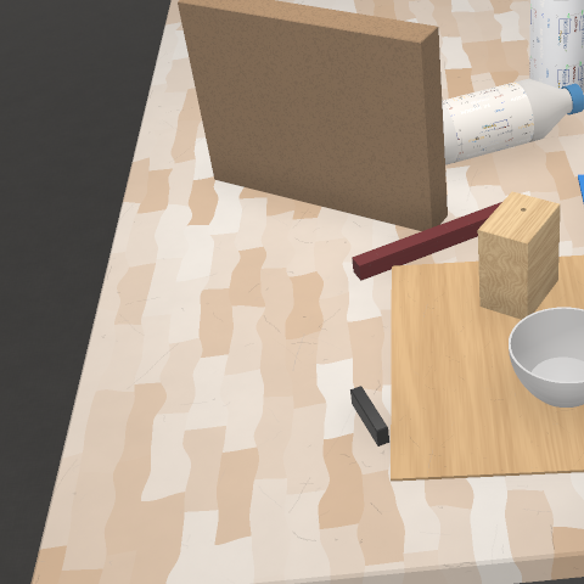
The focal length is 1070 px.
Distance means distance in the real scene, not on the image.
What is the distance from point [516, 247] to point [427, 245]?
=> about 14 centimeters
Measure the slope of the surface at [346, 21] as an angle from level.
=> about 0°
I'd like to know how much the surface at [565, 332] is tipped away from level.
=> about 68°
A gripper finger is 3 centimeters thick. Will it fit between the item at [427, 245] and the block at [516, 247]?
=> yes
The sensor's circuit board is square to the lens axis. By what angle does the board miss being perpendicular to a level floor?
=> about 38°
